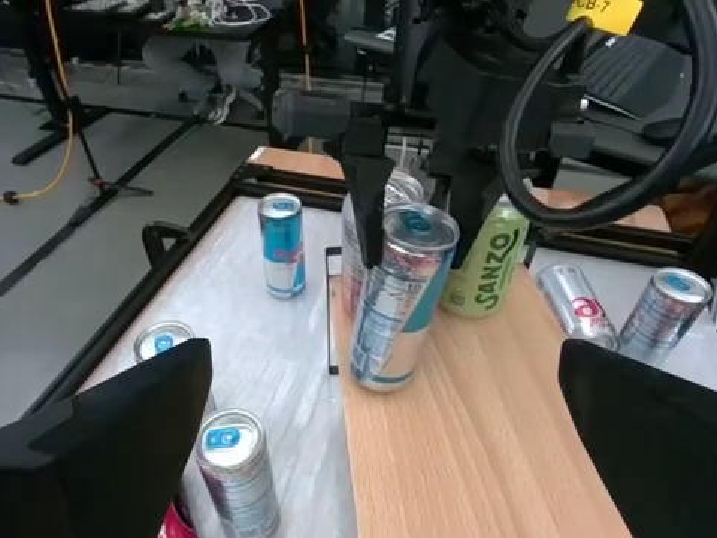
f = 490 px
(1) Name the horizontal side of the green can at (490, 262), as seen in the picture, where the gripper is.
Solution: Left.
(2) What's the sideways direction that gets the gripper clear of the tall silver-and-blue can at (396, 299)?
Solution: Left.
